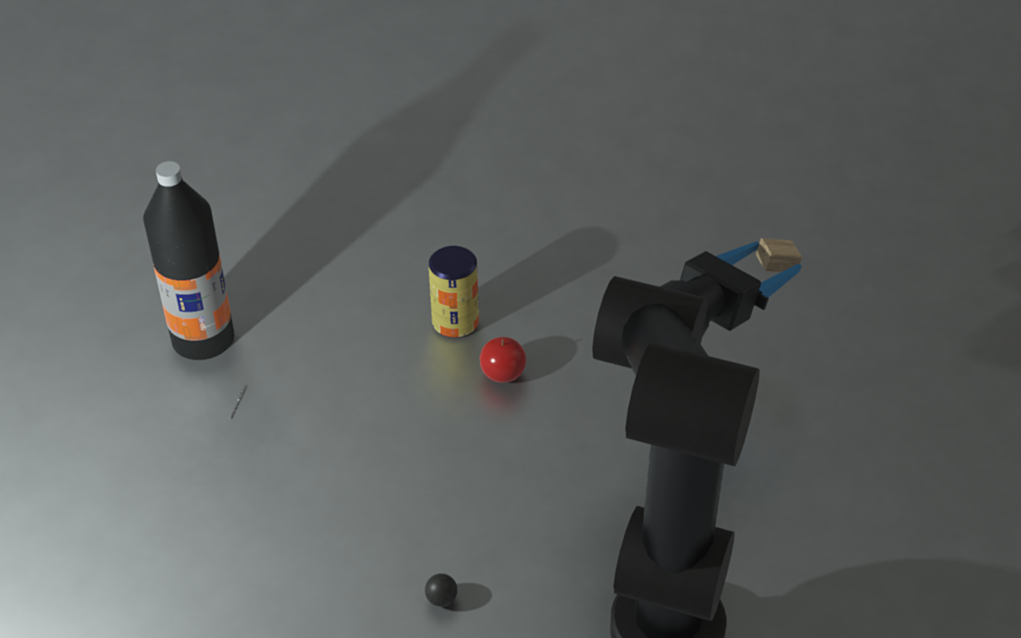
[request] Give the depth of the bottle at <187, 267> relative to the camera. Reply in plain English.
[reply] The z-distance from the camera to the bottle at <187, 267> is 2.18 m.
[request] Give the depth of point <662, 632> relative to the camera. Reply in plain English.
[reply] The z-distance from the camera to point <662, 632> is 1.93 m.
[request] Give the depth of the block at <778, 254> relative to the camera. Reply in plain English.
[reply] The z-distance from the camera to the block at <778, 254> is 2.19 m.
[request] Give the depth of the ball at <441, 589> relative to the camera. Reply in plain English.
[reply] The z-distance from the camera to the ball at <441, 589> is 2.00 m.
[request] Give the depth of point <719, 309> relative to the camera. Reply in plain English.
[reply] The z-distance from the camera to point <719, 309> is 2.06 m.
